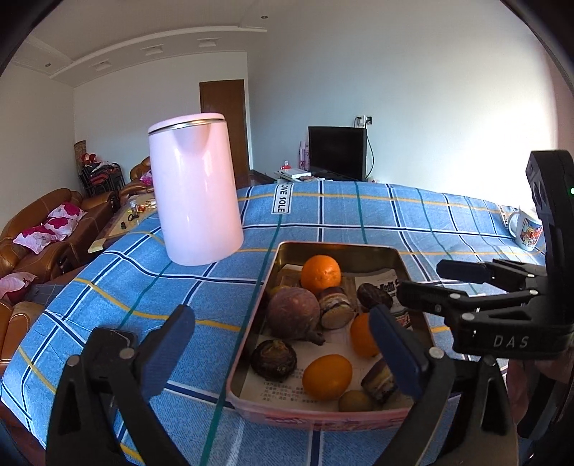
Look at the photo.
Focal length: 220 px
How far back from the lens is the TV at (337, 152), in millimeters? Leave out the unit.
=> 1715
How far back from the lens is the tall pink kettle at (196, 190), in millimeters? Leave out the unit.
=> 270
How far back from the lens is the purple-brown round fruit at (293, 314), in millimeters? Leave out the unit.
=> 176
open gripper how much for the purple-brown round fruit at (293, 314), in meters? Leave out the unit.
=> 0.048
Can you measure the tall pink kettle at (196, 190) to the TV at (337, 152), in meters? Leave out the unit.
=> 1.721
